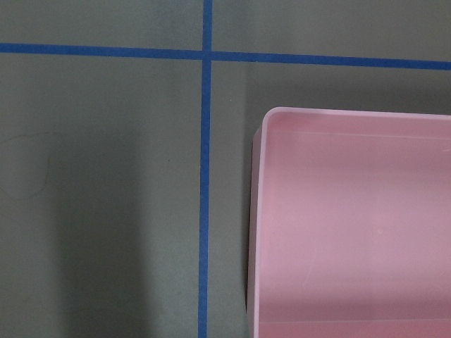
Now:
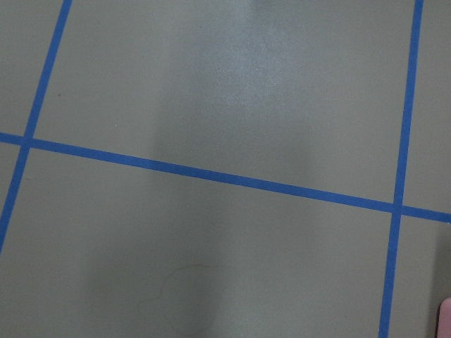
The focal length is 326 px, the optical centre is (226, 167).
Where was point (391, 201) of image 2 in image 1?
[200, 49]
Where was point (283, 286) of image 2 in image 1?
[109, 140]
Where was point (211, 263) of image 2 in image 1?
[38, 130]
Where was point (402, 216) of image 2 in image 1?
[212, 61]
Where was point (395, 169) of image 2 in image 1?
[201, 17]
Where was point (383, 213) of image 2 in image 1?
[194, 61]
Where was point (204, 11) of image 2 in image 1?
out of view
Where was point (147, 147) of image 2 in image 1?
out of view
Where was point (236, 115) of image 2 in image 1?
out of view
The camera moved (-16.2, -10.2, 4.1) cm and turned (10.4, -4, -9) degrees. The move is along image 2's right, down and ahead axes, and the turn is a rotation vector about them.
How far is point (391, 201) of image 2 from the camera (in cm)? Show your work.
In image 1: (200, 49)
Lens distortion: small
Without the rotation = (200, 49) rotated by (-10.4, 4, 9) degrees = (237, 112)
Shift in x = 237 - 391 = -154 px
Pixels from centre = 237 - 226 = 11 px
Depth = (focal length × move right - pixels from centre × move ahead) / shift = (326 × (-16.2) - 11 × 4.1) / (-154) = (-5281.2 - 45.1) / (-154) = -5326.3 / (-154) = 34.6 cm
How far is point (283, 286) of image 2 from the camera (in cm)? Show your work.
In image 1: (109, 140)
Lens distortion: small
Without the rotation = (109, 140) rotated by (-10.4, 4, 9) degrees = (135, 183)
Shift in x = 135 - 283 = -148 px
Pixels from centre = 135 - 226 = -91 px
Depth = (focal length × move right - pixels from centre × move ahead) / shift = (326 × (-16.2) - (-91) × 4.1) / (-148) = (-5281.2 - (-373.1)) / (-148) = -4908.1 / (-148) = 33.2 cm
